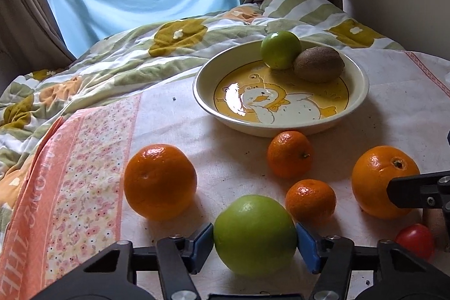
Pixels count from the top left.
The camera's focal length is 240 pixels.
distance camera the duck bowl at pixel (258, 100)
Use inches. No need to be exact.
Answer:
11
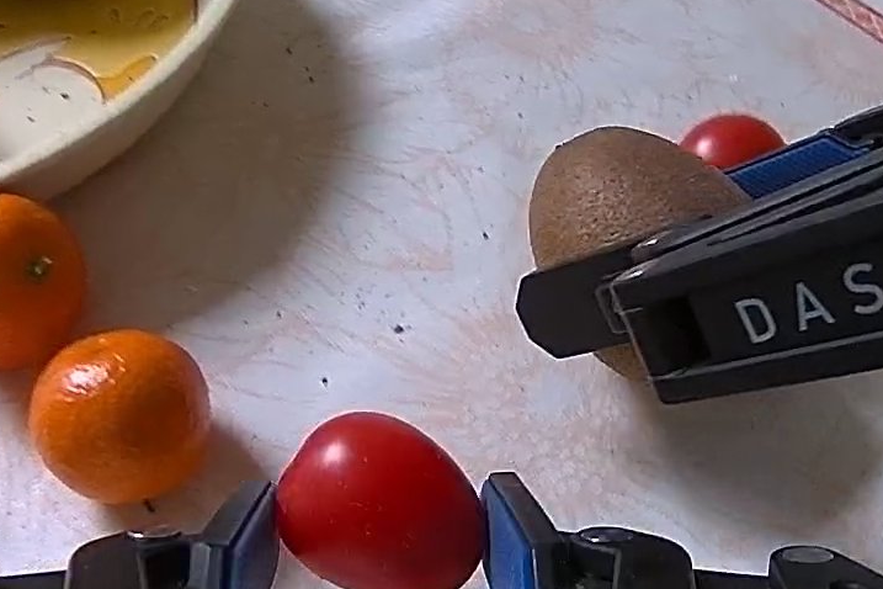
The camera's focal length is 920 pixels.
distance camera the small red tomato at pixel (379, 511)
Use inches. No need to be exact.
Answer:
5
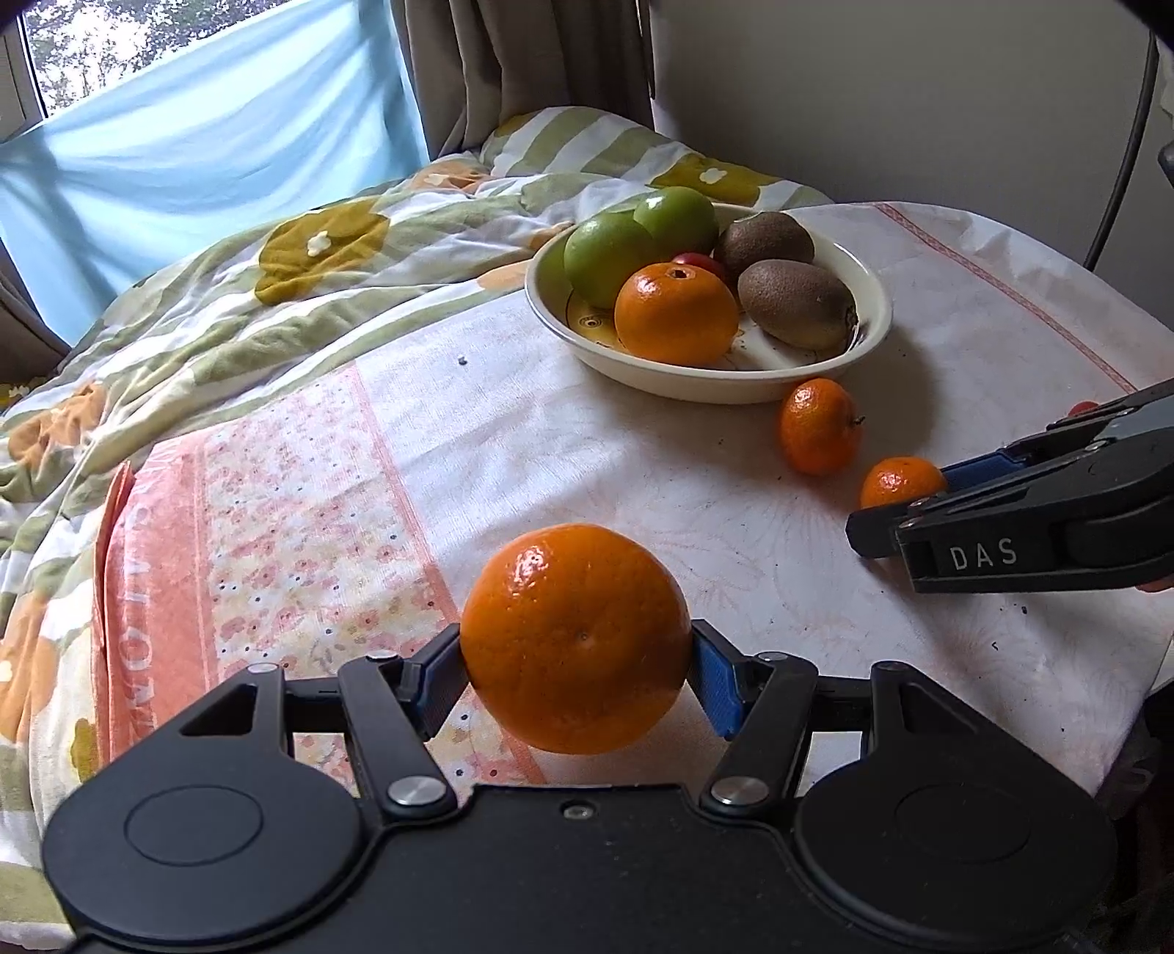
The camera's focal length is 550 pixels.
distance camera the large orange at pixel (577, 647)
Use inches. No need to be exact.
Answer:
5
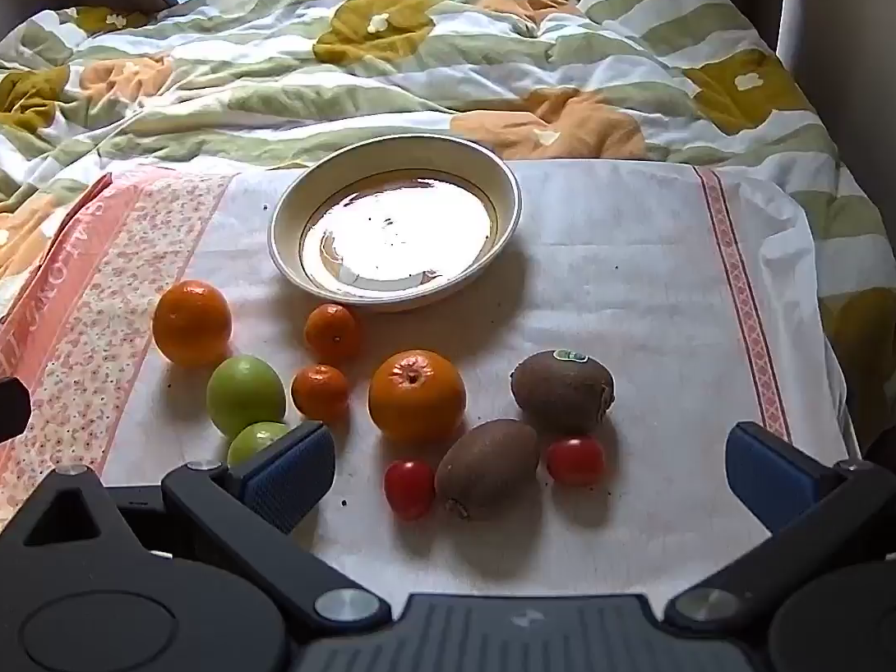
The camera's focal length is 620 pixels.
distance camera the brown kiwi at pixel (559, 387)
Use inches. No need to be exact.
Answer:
14
